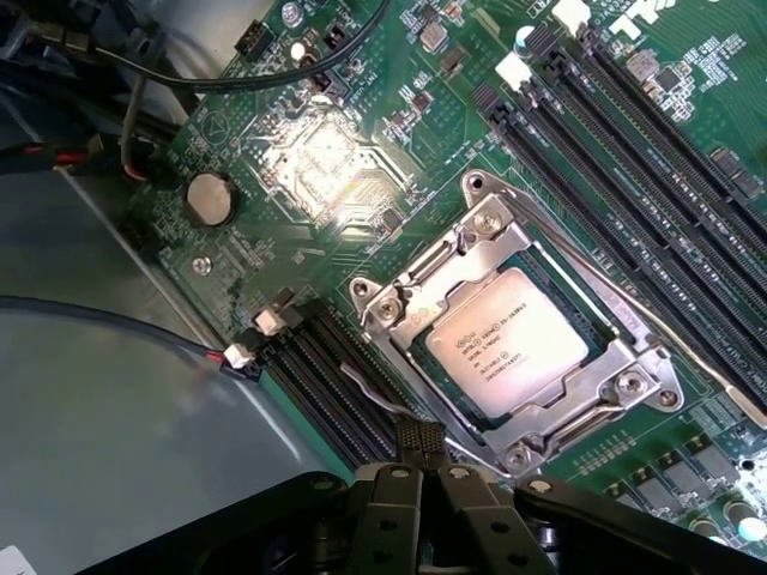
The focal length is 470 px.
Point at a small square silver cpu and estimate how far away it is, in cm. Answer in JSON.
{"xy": [507, 344], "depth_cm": 15.6}
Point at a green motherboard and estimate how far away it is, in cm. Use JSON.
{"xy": [396, 116], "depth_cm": 16.1}
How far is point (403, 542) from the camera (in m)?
0.079
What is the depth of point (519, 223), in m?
0.149
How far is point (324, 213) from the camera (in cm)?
17.5
